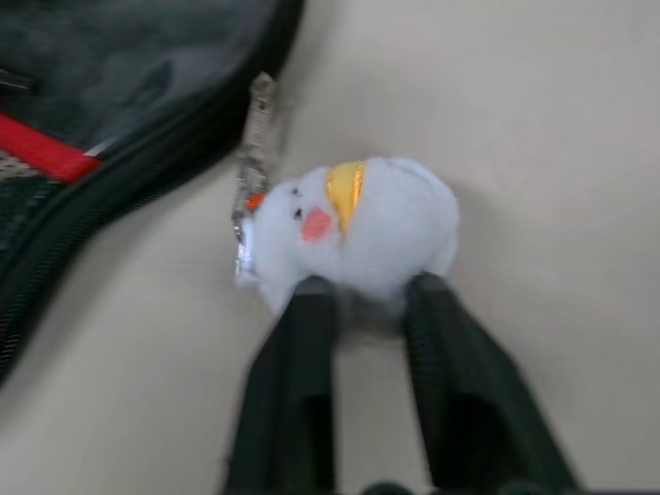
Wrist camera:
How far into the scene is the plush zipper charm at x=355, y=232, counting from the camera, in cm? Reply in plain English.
The depth of the plush zipper charm at x=355, y=232 is 8.7 centimeters.
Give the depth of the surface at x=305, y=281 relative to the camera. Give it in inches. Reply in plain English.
The camera is separated from the surface at x=305, y=281 by 3.4 inches.
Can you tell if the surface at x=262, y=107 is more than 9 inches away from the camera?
no
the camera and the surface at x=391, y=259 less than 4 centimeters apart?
no
